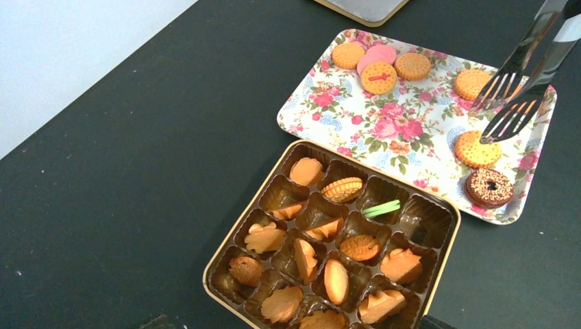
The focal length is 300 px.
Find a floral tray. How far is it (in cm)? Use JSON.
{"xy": [396, 129], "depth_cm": 37.4}
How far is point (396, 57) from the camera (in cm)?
43.5
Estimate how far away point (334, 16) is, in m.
0.502
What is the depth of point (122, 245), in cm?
35.1
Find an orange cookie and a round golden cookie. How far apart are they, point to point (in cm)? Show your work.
Orange cookie: pixel (347, 53), depth: about 43.6 cm
Round golden cookie: pixel (412, 64), depth: about 41.0 cm
Difference across the image: about 8.9 cm
Depth difference = 43.6 - 41.0 = 2.6 cm
Total distance = sqrt(difference across the image^2 + depth difference^2) = sqrt(8.9^2 + 2.6^2) = 9.3 cm
